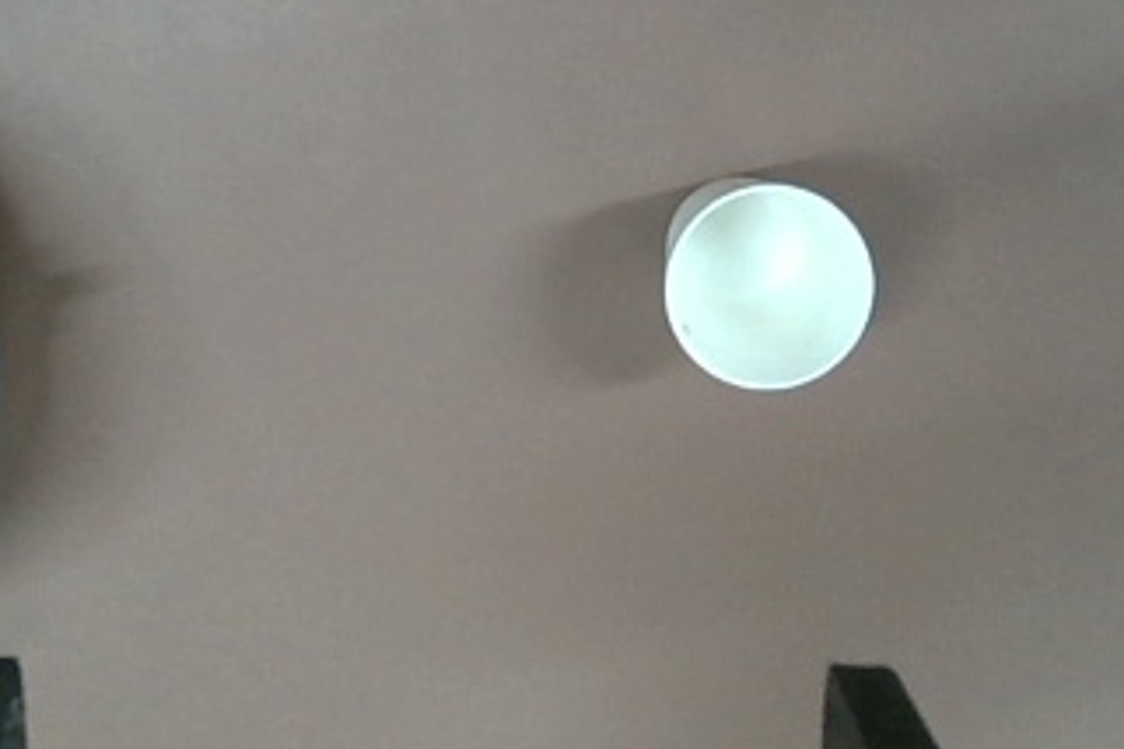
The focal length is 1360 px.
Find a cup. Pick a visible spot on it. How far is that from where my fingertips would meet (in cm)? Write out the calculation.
Where the fingertips would meet: pixel (423, 738), depth ≈ 16.4 cm
Cup: pixel (772, 281), depth ≈ 51.4 cm
Forward = object depth − fingertip depth = 51.4 − 16.4 = 35.0 cm
Right of the fingertips ≈ 11.0 cm
Down from the fingertips ≈ -4.1 cm
Distance = √(forward² + right² + down²) = √(35.0² + 11.0² + (-4.1)²) = 36.9 cm
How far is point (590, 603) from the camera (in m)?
0.611
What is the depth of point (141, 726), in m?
0.623
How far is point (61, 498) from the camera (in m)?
0.602
